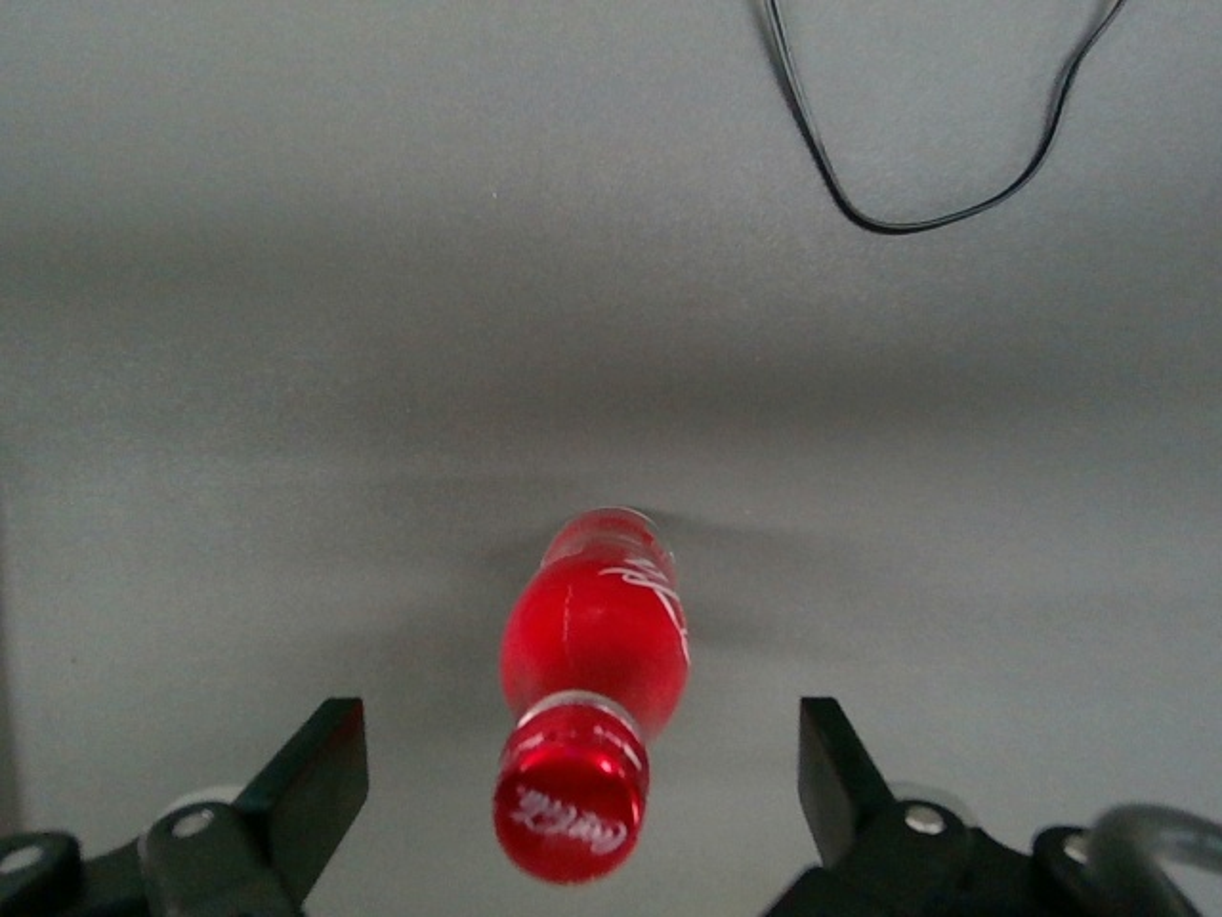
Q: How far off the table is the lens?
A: The lens's height over the table is 0.294 meters.
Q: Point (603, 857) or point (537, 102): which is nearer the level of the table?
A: Of point (603, 857) and point (537, 102), point (537, 102) is lower.
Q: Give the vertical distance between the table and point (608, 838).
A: Measured up from the table, point (608, 838) is at 0.179 meters.
